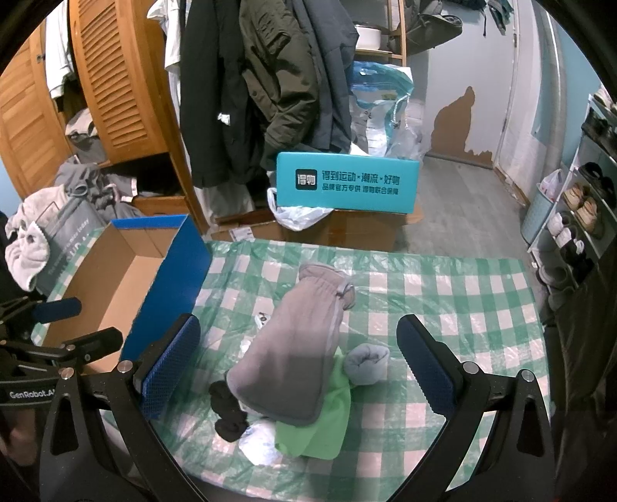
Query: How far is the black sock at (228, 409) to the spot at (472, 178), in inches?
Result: ~67.9 inches.
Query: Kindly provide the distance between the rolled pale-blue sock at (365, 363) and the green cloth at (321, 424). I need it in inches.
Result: ~3.6 inches.
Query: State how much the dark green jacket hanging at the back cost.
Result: The photo doesn't show what the jacket cost, so I can't tell.
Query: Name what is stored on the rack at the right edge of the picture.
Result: Shoes
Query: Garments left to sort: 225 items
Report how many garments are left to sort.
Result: 225 items
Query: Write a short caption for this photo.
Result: Robot grippers above clothing on a checkered tablecloth
